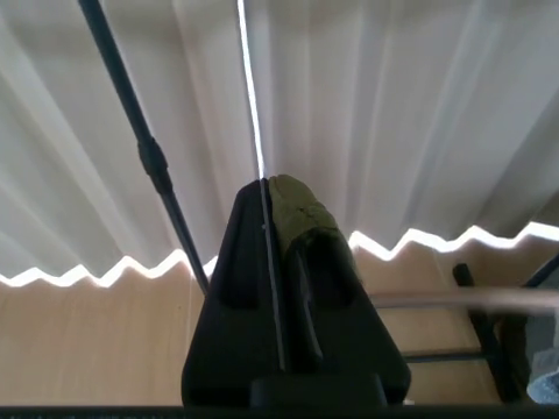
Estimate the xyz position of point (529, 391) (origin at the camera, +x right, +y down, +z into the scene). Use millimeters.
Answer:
(437, 321, 714)

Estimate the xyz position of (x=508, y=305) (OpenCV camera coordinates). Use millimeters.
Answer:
(603, 255, 1074)

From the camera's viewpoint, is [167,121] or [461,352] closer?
[167,121]

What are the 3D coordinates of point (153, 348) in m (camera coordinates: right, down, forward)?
(-0.391, 0.427, 1.140)

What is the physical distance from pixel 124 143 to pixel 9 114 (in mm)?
237

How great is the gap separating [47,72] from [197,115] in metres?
0.294

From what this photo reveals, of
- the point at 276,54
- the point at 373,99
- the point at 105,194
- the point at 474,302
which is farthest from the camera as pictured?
the point at 474,302

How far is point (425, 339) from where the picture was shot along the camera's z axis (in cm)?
112.0

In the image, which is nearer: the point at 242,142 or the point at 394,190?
the point at 242,142

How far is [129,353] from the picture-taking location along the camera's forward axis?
1136 mm

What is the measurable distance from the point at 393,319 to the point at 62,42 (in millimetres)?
1072

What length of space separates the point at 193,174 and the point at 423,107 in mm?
527

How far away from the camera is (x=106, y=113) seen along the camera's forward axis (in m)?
0.759

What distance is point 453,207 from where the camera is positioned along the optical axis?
1101mm

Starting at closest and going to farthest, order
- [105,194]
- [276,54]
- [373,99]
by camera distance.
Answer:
1. [276,54]
2. [373,99]
3. [105,194]

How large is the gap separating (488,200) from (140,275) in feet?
3.557

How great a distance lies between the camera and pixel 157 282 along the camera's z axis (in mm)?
1264

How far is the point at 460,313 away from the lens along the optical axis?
1156 mm

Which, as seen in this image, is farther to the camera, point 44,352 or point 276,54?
point 44,352

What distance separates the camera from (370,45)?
678 mm

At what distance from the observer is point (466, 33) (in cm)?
66.1

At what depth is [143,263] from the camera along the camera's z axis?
4.093 feet

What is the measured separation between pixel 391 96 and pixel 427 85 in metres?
0.068
